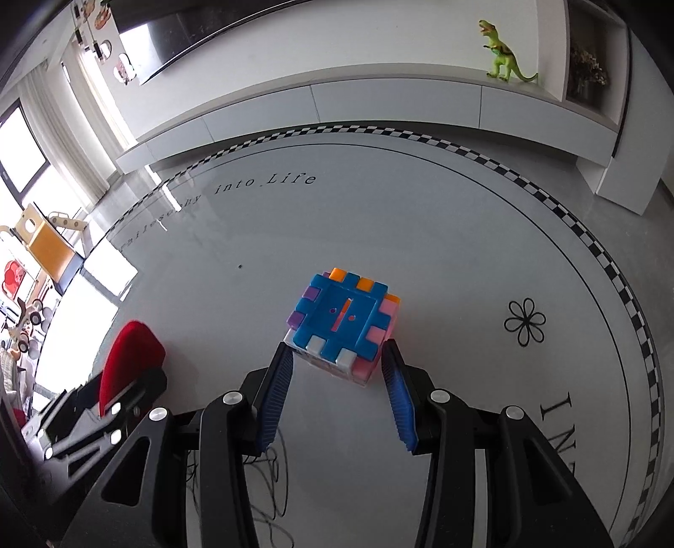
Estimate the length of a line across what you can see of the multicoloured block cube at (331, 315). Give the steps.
True size: about 3.8 cm
Endpoints: (299, 300), (383, 341)
Size in the image = sqrt((383 - 299)^2 + (341 - 300)^2) = 93 px
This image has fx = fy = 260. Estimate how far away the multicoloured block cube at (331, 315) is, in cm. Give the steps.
Distance from the camera = focal length * true size / size in the image = 260 * 3.8 / 93 = 10.6 cm
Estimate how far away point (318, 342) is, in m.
0.097
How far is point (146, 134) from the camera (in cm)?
138.0
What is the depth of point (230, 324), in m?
0.166
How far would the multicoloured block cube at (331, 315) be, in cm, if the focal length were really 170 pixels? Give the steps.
Distance from the camera = focal length * true size / size in the image = 170 * 3.8 / 93 = 6.9 cm
